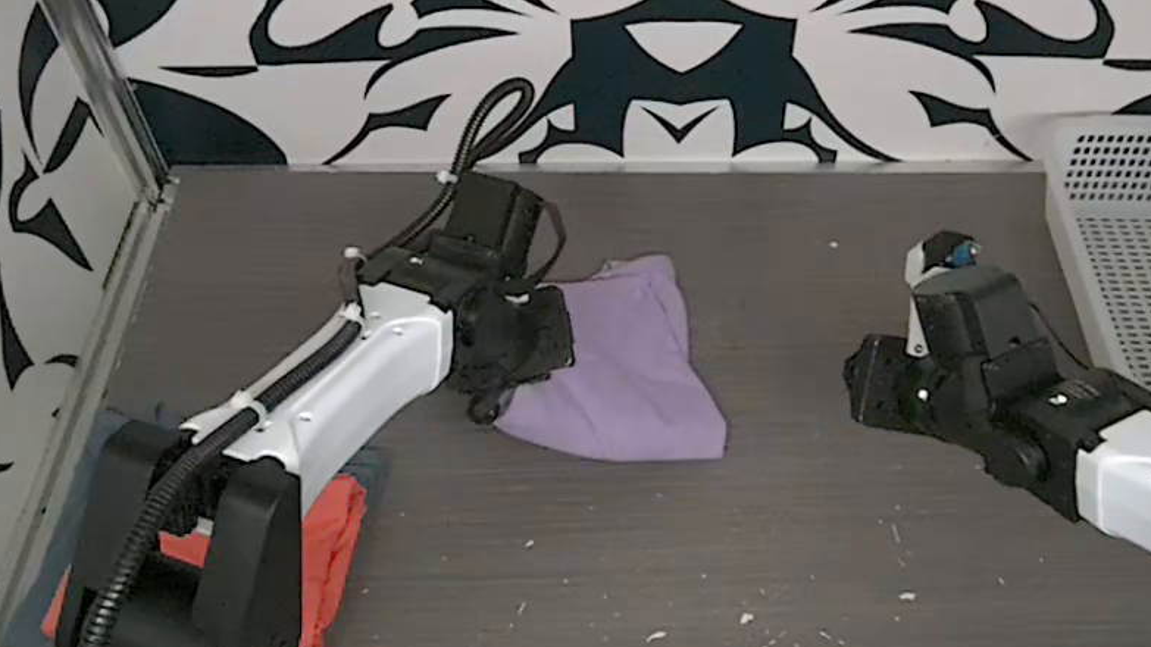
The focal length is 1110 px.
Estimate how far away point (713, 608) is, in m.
0.92
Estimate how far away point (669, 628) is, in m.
0.91
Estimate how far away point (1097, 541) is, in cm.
60.7
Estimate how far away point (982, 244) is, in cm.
117.3
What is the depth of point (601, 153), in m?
1.27
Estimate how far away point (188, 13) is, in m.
1.12
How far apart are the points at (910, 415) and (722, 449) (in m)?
0.26
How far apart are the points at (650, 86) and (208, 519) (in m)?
0.80
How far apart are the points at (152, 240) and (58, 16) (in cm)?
25.3
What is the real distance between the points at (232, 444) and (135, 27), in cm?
78.8
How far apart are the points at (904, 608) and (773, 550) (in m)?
0.12
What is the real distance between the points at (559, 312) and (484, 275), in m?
0.16
